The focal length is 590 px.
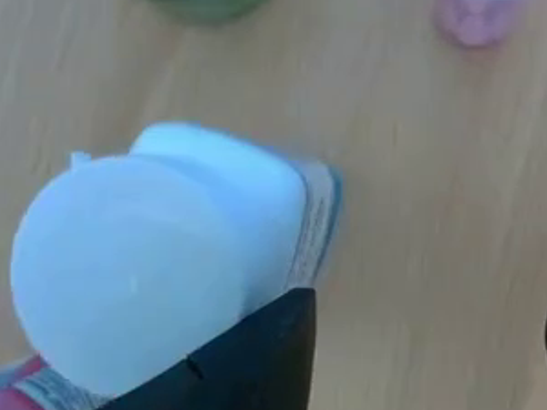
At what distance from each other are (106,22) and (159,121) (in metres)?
0.03

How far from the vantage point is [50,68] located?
0.20 meters

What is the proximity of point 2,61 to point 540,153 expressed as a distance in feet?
0.55

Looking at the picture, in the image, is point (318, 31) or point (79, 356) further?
point (318, 31)

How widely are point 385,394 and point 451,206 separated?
0.06 meters

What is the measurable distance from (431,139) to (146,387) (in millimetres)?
121

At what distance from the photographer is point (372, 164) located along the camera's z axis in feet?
0.57

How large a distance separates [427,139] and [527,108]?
0.098ft

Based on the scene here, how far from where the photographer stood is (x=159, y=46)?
0.617ft

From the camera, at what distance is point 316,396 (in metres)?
0.18

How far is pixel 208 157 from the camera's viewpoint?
115mm

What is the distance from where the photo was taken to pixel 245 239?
9.9cm

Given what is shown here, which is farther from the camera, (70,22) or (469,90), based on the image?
(70,22)

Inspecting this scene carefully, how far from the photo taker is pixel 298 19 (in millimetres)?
177

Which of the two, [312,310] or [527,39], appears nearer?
[312,310]

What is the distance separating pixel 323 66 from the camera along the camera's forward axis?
17.5 centimetres

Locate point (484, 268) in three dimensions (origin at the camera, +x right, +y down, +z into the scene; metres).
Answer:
(0.061, 0.019, 0.165)

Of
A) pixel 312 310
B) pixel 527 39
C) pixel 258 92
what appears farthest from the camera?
pixel 258 92

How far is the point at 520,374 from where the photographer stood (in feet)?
0.54

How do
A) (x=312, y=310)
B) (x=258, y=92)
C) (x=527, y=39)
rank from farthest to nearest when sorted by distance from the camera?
1. (x=258, y=92)
2. (x=527, y=39)
3. (x=312, y=310)

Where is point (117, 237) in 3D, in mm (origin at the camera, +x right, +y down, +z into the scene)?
(-24, 5, 100)

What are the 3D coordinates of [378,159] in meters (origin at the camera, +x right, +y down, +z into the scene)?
(0.031, -0.013, 0.172)

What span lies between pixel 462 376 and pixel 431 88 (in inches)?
3.37
